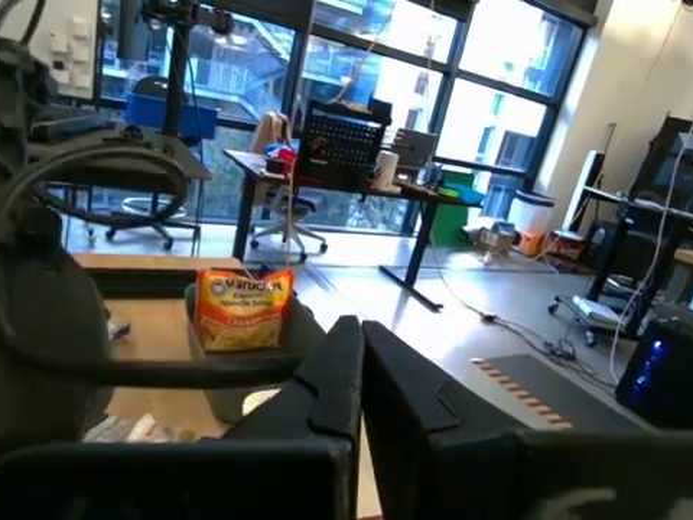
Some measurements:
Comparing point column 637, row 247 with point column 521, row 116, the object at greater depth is point column 521, row 116.
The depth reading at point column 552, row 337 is 329 centimetres.
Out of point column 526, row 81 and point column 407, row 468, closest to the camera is point column 407, row 468.
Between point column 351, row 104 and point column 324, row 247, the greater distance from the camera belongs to point column 324, row 247.
